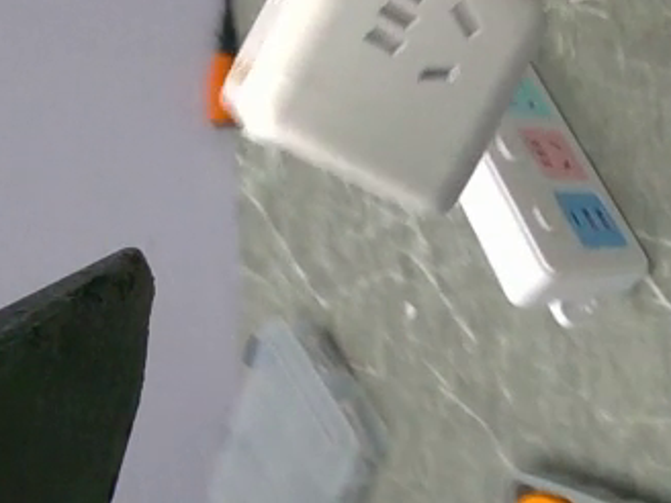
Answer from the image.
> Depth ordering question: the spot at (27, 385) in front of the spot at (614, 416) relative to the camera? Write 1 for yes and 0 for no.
1
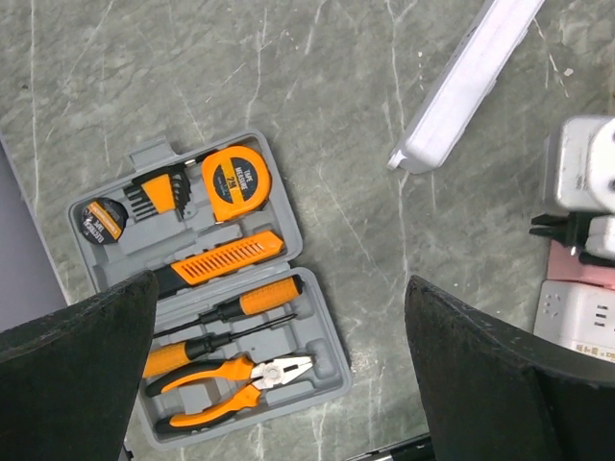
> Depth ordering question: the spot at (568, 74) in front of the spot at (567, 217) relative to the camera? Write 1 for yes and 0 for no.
0
